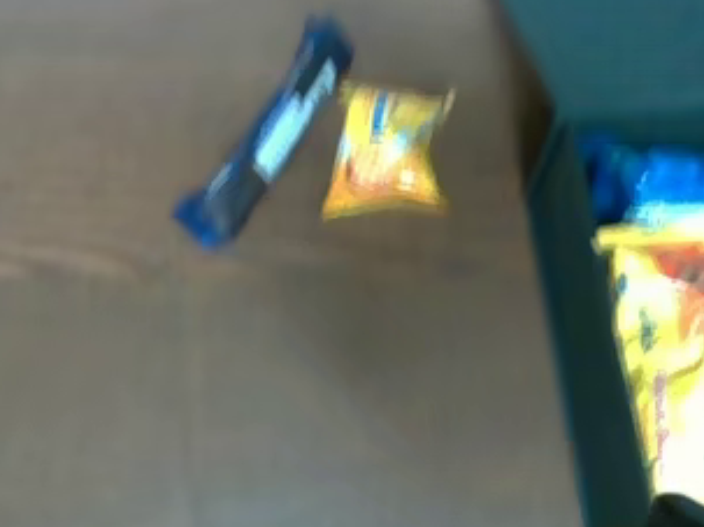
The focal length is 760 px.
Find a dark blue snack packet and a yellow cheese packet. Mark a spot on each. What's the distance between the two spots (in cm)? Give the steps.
Dark blue snack packet: pixel (212, 214), depth ~ 38.8 cm
Yellow cheese packet: pixel (393, 117), depth ~ 39.0 cm
Offset across the image ~ 10.6 cm
Depth offset = 39.0 - 38.8 = 0.2 cm
Distance = sqrt(offset across the image**2 + depth offset**2) = sqrt(10.6**2 + 0.2**2) = 10.6 cm
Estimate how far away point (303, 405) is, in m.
0.374
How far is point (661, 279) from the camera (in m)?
0.296
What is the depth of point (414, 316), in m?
0.384
